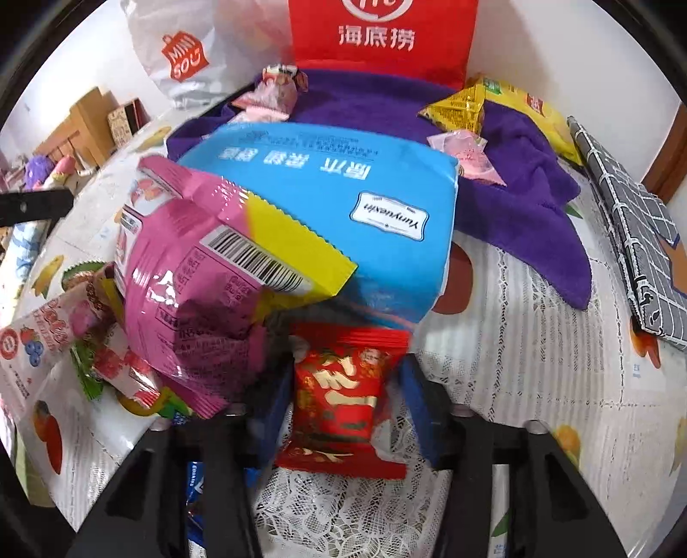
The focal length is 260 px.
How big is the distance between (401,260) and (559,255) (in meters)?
0.128

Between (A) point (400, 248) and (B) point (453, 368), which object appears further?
(B) point (453, 368)

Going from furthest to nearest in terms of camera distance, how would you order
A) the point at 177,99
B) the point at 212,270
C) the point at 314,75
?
the point at 177,99
the point at 314,75
the point at 212,270

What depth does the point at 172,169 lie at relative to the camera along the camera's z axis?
76 millimetres

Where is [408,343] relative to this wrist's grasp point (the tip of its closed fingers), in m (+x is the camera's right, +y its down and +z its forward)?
(0.025, -0.014, -0.016)

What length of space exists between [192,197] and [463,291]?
0.460ft

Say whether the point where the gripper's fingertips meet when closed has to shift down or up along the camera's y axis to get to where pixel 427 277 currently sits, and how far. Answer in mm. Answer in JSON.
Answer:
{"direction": "up", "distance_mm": 41}

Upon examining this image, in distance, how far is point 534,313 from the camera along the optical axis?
135 millimetres

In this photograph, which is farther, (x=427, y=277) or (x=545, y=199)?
(x=545, y=199)

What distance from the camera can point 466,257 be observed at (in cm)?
15.3

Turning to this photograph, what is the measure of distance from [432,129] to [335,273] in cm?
22.9

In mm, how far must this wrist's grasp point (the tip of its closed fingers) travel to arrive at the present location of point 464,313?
68

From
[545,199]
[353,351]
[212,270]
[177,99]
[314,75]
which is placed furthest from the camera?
[177,99]

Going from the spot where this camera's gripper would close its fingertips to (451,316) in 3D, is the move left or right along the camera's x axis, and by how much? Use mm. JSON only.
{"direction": "right", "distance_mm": 55}

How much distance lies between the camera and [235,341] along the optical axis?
8.2 cm

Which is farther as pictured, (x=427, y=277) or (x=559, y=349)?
(x=559, y=349)

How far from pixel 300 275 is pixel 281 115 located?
0.743 feet

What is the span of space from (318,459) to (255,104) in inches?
12.10

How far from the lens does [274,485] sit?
93 millimetres

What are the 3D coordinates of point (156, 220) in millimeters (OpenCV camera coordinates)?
(-59, -22, 64)

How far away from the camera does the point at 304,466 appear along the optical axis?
9.3 cm

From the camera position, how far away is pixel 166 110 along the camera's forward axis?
321 mm

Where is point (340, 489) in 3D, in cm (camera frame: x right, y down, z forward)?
(-0.4, 8.8, 9.4)

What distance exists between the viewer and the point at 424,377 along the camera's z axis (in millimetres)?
94

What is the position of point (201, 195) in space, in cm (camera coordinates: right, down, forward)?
(-5.0, -3.3, 7.6)

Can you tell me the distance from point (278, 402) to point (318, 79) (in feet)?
1.184

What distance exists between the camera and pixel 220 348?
0.078 metres
